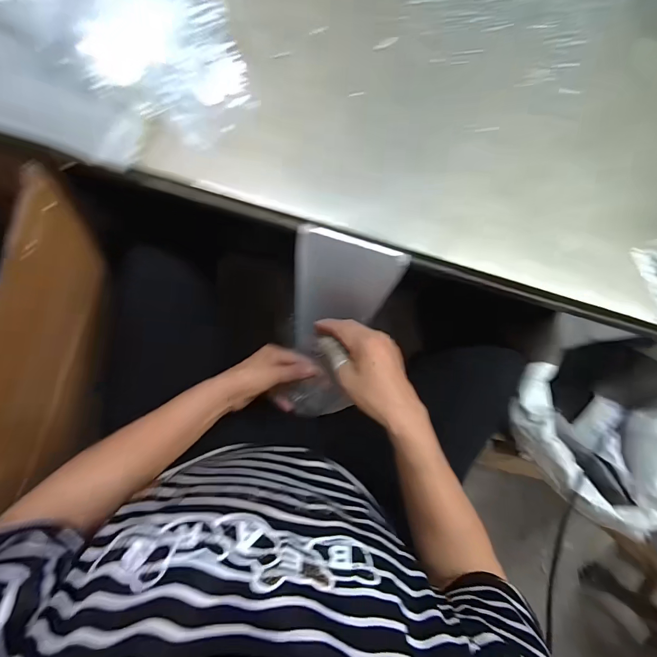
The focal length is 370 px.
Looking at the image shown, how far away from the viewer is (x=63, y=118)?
1.197ft

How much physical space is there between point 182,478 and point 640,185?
2.003 feet

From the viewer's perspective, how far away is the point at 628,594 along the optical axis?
1114 mm

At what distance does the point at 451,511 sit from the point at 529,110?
0.446m

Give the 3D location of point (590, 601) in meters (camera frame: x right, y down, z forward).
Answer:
(0.838, 0.873, 1.191)

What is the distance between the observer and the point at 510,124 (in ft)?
1.410

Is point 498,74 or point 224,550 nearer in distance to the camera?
point 224,550

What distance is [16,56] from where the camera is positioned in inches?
14.39

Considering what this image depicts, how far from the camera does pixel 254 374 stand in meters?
0.463

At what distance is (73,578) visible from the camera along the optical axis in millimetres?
230

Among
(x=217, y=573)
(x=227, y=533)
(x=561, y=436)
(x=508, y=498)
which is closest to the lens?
(x=217, y=573)

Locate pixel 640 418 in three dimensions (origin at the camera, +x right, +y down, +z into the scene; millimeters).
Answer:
(500, 143, 596)

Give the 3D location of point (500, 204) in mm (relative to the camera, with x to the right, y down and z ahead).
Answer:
(205, -148, 444)

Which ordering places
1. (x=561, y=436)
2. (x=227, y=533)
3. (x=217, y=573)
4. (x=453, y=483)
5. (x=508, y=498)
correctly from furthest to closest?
(x=508, y=498), (x=561, y=436), (x=453, y=483), (x=227, y=533), (x=217, y=573)

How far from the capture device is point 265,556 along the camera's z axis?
0.256 m

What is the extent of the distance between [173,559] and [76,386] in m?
0.389

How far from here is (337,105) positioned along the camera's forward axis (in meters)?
0.433

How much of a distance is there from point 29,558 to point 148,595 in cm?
10.1

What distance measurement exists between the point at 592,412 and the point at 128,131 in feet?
2.345

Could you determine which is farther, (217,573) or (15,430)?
(15,430)

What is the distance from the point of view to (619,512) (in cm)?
51.3

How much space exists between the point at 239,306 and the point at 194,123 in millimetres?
500

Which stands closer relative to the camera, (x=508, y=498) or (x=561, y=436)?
(x=561, y=436)
